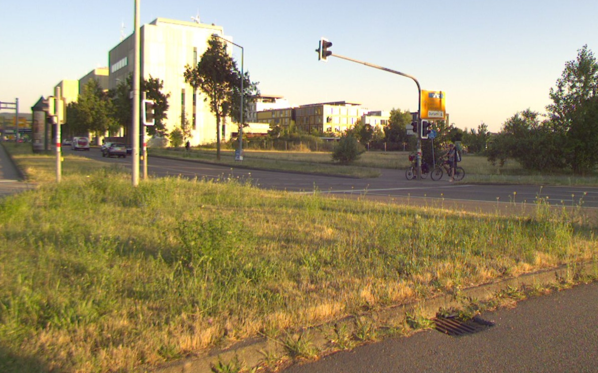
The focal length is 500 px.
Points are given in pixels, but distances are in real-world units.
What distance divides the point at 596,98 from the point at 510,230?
89.1 ft

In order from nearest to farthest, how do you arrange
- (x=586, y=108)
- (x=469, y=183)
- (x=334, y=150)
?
(x=469, y=183)
(x=586, y=108)
(x=334, y=150)

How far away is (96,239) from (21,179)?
16.7 meters

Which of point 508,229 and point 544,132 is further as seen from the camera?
point 544,132

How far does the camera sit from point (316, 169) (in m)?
31.5

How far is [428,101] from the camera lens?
999 inches

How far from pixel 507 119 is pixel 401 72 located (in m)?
9.87

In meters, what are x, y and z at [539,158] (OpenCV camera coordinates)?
(15.44, -1.67, 30.28)

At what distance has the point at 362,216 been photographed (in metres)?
8.88

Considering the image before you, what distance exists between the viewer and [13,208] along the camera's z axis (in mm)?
8674

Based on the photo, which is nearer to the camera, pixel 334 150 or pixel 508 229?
pixel 508 229

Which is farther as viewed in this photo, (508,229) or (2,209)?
(2,209)

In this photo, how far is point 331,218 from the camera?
28.6 feet

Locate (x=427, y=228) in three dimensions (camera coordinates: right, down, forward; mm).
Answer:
(2015, 638, 7658)

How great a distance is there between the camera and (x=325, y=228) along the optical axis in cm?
780

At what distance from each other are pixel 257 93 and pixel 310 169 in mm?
14518

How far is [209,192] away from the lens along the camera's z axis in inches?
519

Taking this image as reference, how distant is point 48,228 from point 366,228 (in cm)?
469

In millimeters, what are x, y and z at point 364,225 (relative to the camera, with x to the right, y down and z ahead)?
(1072, 610, 8014)

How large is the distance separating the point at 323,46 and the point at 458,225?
15084 mm

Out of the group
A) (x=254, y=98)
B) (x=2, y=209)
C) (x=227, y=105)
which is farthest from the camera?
(x=227, y=105)

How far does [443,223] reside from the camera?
7821 millimetres

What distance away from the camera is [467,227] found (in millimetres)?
7695
